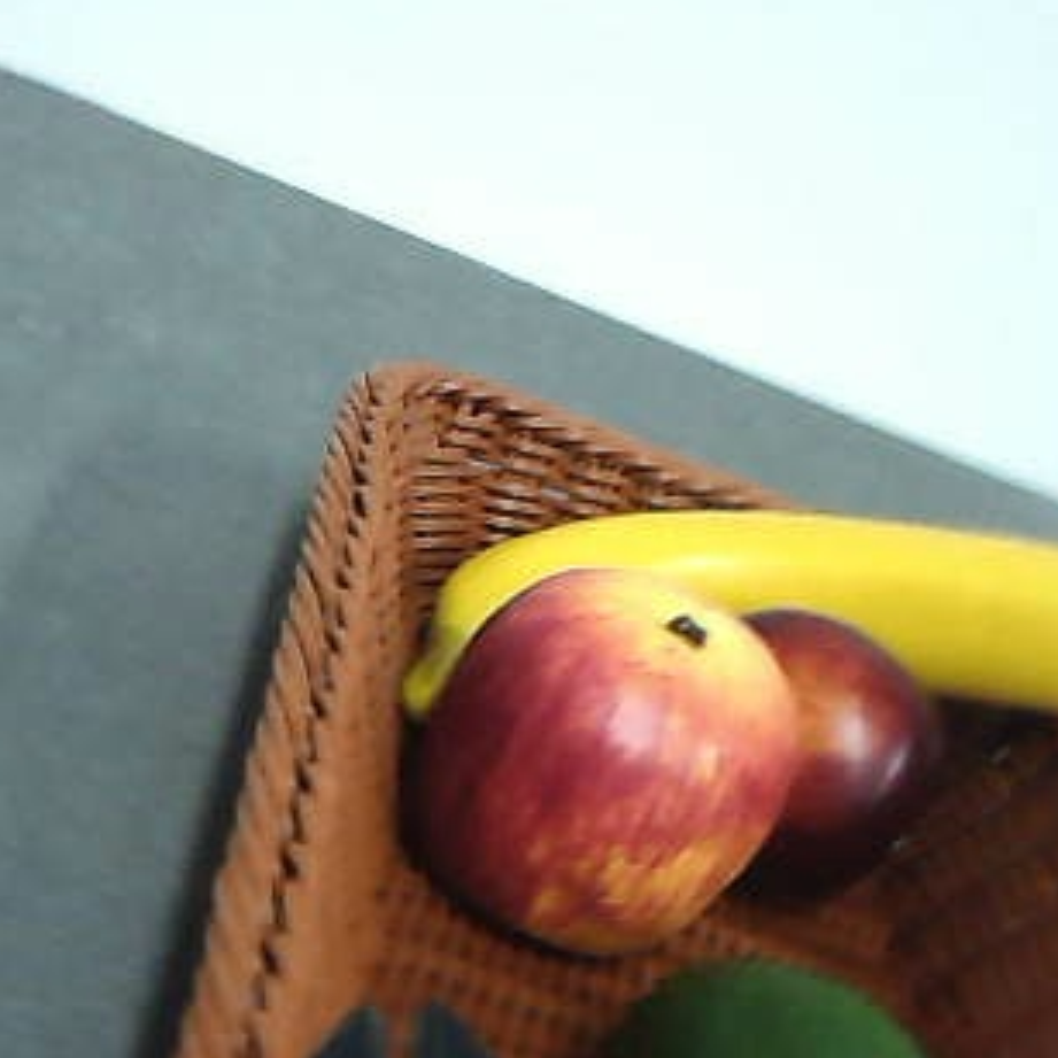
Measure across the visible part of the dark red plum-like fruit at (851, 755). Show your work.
Actual size ≈ 5.5 cm
Endpoints: (842, 624), (860, 868)
Apparent size = √((860 − 842)² + (868 − 624)²) = 245 px
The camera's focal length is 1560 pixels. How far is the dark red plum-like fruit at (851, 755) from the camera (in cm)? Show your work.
Distance = focal length × actual size / apparent size = 1560 × 5.5 / 245 = 35.0 cm
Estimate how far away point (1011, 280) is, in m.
0.75
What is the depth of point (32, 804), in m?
0.31
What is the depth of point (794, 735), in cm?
30.4
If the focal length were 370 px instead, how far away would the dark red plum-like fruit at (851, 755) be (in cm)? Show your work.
Distance = focal length × actual size / apparent size = 370 × 5.5 / 245 = 8.3 cm
